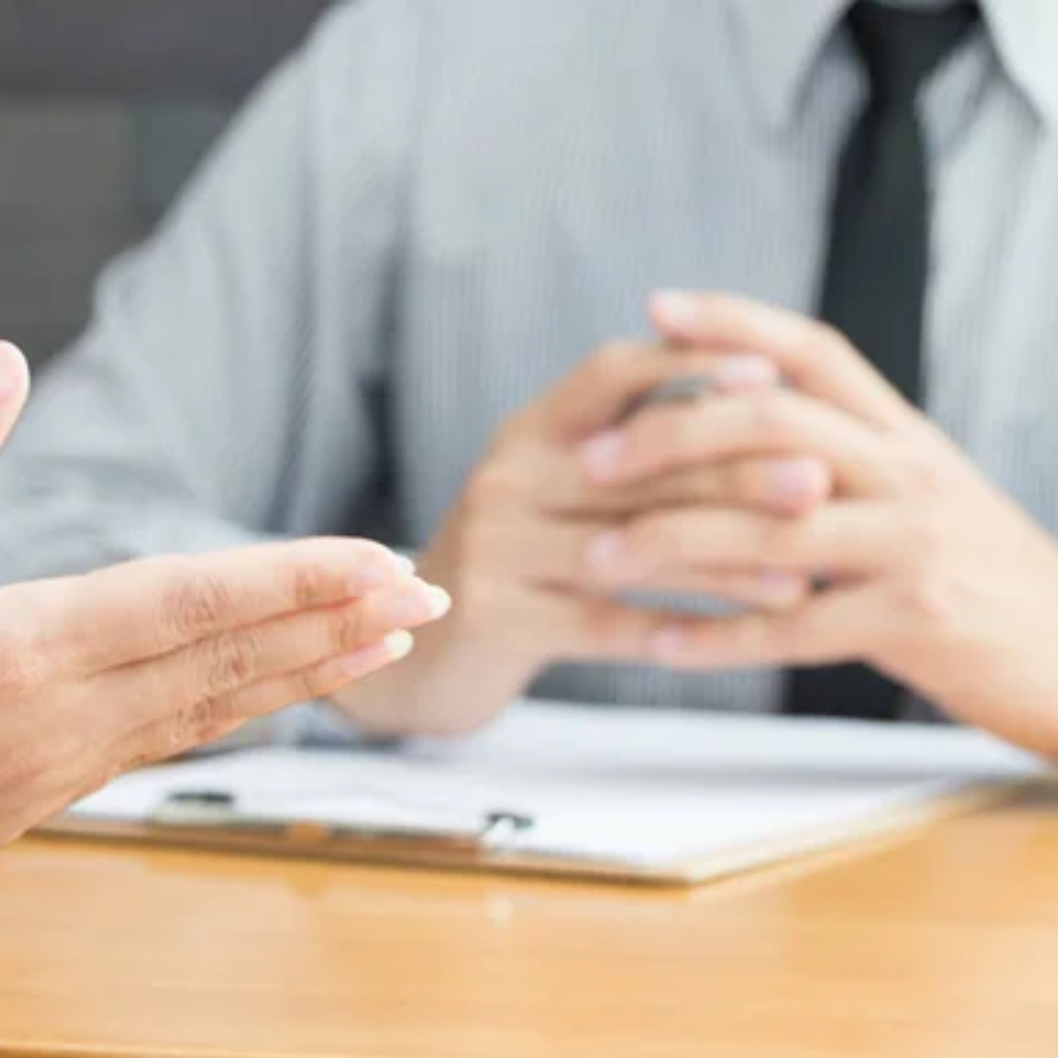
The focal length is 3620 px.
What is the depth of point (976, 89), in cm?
154.1
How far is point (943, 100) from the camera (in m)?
1.55
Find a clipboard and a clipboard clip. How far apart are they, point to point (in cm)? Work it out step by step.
Clipboard: at (575, 796), depth ≈ 117.1 cm
Clipboard clip: at (332, 832), depth ≈ 110.8 cm
Difference in the image plane ≈ 8.1 cm
Depth difference = 117.1 − 110.8 = 6.3 cm
Distance = √(difference in the image plane² + depth difference²) = √(8.1² + 6.3²) = 10.3 cm
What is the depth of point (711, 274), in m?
1.59
